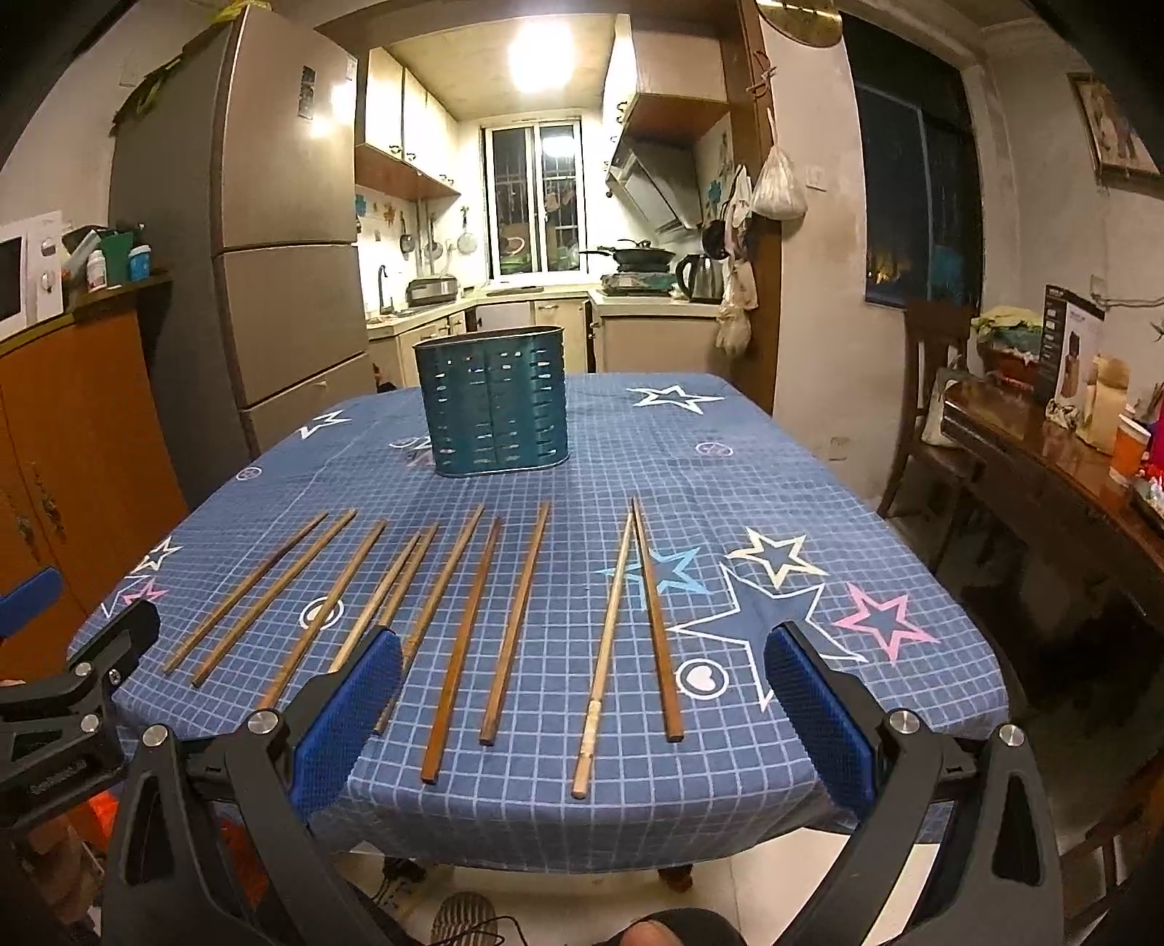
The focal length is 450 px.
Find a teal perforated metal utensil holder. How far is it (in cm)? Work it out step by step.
Location: (495, 388)
Endpoints: (424, 409), (564, 394)
Size in the image = √((564 − 424)² + (409 − 394)²) = 141 px
Actual size ≈ 14.6 cm
Depth = focal length × actual size ÷ size in the image = 450 × 14.6 ÷ 141 = 46.6 cm
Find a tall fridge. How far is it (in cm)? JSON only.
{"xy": [248, 293], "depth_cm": 69.0}
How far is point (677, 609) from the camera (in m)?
0.273
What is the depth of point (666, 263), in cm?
204.0
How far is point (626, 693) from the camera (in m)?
0.218
